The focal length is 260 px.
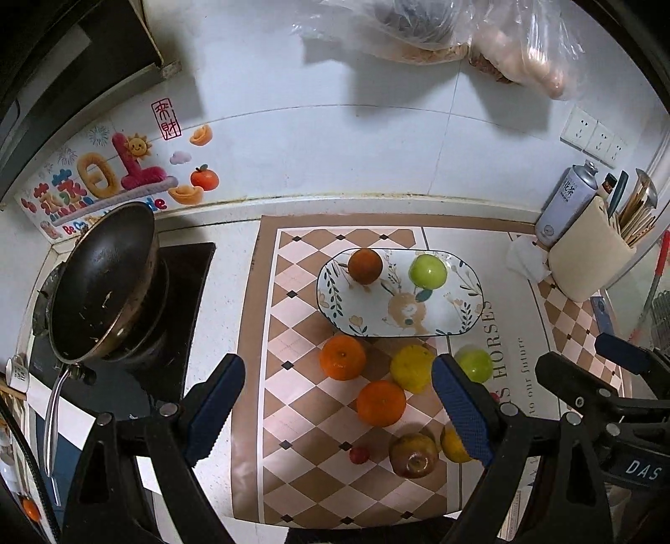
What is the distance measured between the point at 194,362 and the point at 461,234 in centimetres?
56.3

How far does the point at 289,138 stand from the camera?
0.370m

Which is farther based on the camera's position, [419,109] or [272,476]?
[419,109]

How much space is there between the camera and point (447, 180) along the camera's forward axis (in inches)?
17.49

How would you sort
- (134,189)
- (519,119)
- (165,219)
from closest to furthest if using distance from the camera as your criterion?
(519,119), (134,189), (165,219)

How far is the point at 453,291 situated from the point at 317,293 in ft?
0.760

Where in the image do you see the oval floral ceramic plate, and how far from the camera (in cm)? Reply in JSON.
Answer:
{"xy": [330, 301], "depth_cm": 39.7}

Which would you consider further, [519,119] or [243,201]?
[243,201]

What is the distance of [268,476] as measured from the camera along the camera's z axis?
0.275m

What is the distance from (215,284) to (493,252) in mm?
555

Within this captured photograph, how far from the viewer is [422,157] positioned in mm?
403

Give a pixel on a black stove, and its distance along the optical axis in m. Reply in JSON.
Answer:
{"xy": [184, 268], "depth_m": 0.451}

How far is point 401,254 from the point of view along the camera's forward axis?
0.432 m

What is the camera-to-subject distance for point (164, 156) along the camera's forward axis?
360 millimetres

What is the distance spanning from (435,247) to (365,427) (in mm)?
347

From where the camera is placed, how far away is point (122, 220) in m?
0.358

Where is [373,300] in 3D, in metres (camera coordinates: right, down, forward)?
(0.059, 0.027, 0.406)

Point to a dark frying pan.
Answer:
(104,285)

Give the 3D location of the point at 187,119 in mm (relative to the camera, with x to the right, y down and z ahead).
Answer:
(-247, -272, 308)

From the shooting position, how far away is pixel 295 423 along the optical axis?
31.8 cm
